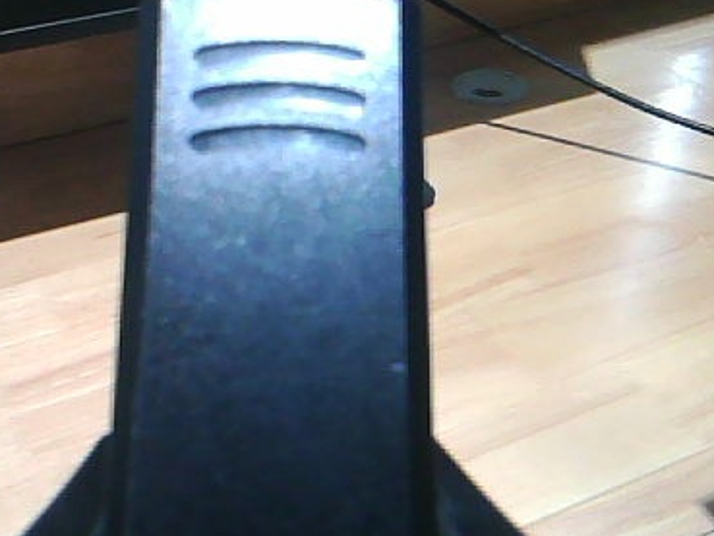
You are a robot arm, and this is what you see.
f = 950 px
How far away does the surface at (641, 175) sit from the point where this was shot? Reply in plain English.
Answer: The estimated depth of the surface at (641, 175) from the camera is 74.4 centimeters.
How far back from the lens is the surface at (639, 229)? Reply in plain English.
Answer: The estimated depth of the surface at (639, 229) from the camera is 68.6 centimeters.
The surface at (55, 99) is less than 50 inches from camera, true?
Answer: Yep
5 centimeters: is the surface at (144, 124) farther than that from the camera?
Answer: Yep
